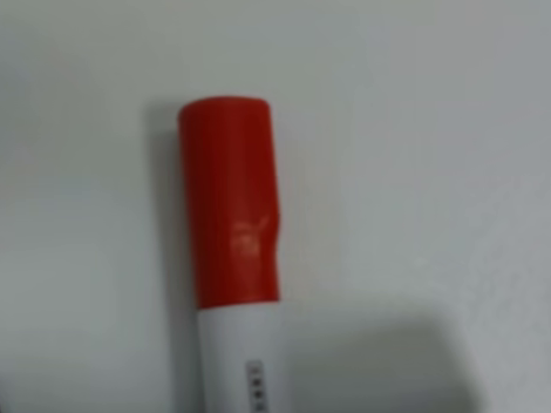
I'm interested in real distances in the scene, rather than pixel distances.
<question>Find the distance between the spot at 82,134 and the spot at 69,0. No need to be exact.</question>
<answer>That's roughly 1 inch.</answer>
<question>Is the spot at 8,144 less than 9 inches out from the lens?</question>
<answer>yes</answer>
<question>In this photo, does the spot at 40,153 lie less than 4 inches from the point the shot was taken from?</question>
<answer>no</answer>
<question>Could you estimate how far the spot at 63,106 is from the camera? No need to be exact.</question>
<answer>Around 5 inches.</answer>
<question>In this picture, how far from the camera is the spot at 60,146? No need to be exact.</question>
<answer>Looks like 5 inches.</answer>
